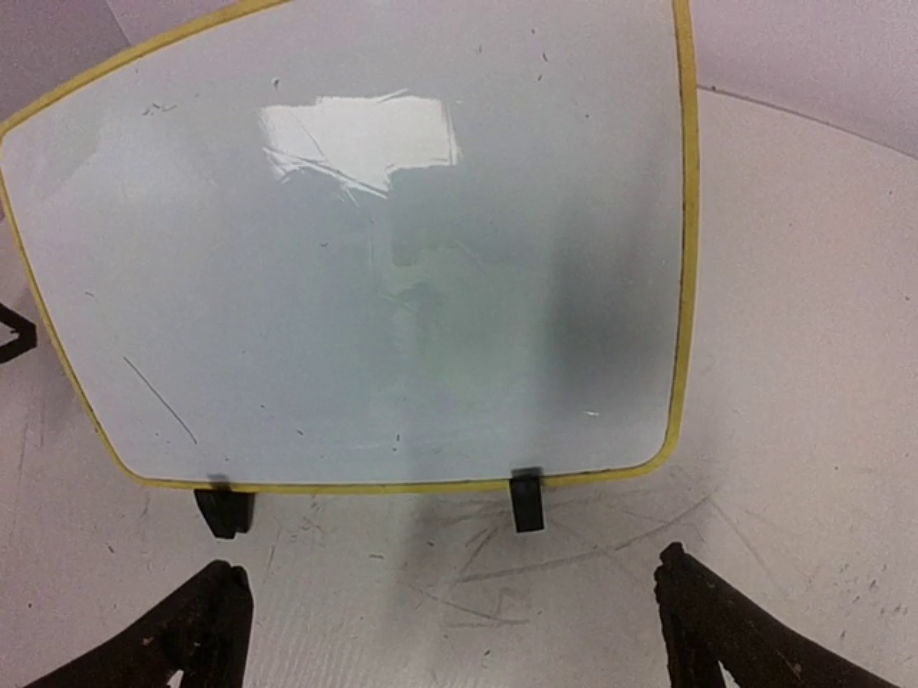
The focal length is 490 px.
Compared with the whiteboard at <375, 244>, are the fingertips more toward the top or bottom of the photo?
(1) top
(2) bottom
2
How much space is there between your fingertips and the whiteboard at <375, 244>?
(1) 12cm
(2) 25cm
1
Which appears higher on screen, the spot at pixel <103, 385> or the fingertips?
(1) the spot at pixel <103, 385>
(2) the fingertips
1
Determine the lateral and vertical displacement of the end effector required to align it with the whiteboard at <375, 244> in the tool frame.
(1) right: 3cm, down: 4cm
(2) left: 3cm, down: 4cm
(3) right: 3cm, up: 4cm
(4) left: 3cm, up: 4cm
4
